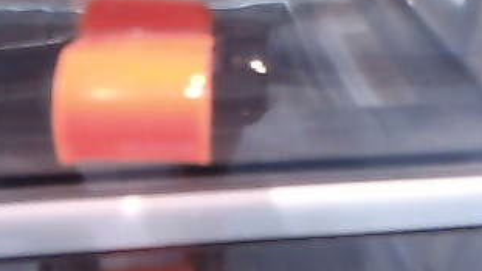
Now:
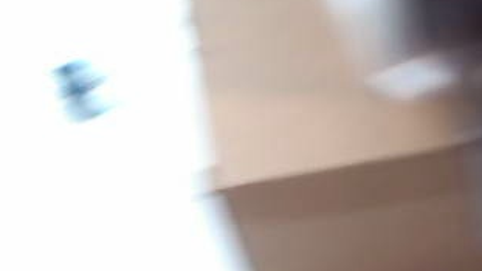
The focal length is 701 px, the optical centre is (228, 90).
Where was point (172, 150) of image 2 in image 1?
out of view
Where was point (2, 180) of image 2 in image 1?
out of view
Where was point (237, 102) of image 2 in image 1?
out of view
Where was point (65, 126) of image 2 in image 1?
out of view
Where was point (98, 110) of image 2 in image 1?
out of view
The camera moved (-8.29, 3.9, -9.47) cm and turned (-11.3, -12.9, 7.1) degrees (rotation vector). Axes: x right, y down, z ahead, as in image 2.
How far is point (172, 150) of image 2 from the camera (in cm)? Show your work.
Same point in image 1: out of view, so can't triangulate
Depth ≈ 37.0 cm
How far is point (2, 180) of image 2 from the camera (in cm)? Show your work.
Same point in image 1: out of view, so can't triangulate
Depth ≈ 37.8 cm
